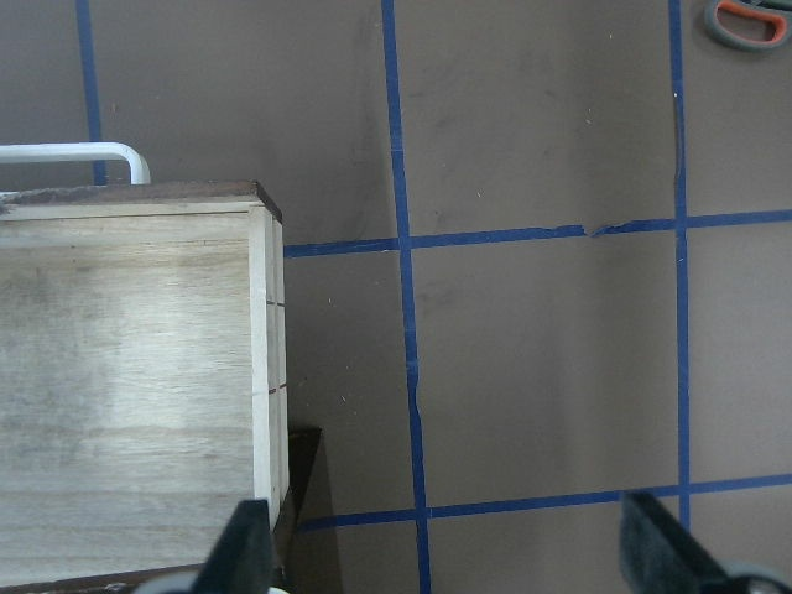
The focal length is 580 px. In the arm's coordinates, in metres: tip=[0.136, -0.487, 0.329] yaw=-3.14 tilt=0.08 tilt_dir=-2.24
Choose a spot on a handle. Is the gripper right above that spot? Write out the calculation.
Handle: at (78, 151)
Where the gripper would land: (396, 351)
Gap right in the picture ≈ -0.194 m
Gap up in the picture ≈ 0.143 m
Picture right, in the arm's axes = (cos(yaw), sin(yaw)) = (cos(-3.14), sin(-3.14)) = (-1.000, -0.002)
Picture up, in the arm's axes = (-sin(yaw), cos(yaw)) = (0.002, -1.000)
Move = gap right × picture right + gap up × picture up = -0.194 × (-1.000, -0.002) + 0.143 × (0.002, -1.000) = (0.194, -0.143) m
Target = tip + move = (0.136, -0.487) + (0.194, -0.143) = (0.330, -0.630) m
Distance to move = √(0.194² + (-0.143)²) = 0.241 m
Lined up (within 0.02 m)? 0.241 ≥ 0.02, so no
